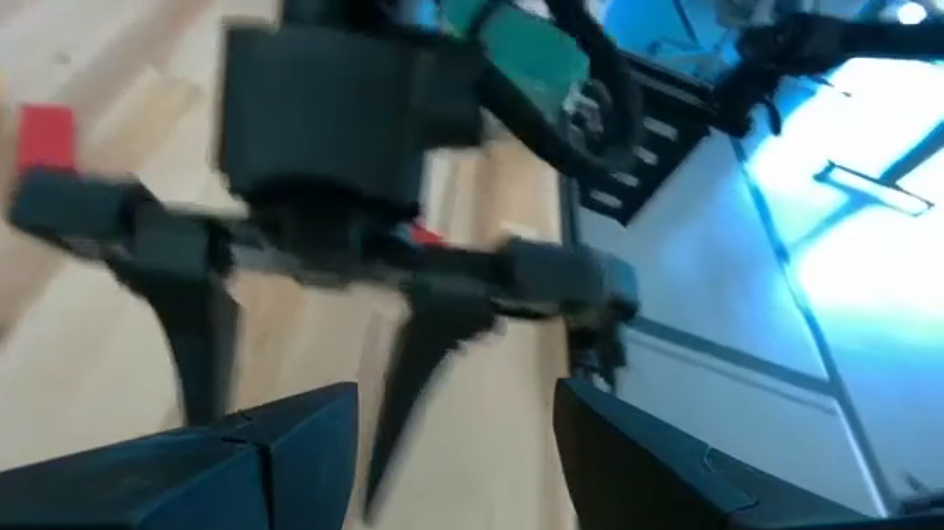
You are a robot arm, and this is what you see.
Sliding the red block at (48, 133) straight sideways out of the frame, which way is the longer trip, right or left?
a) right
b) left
a) right
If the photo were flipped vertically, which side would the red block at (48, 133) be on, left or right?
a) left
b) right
a) left
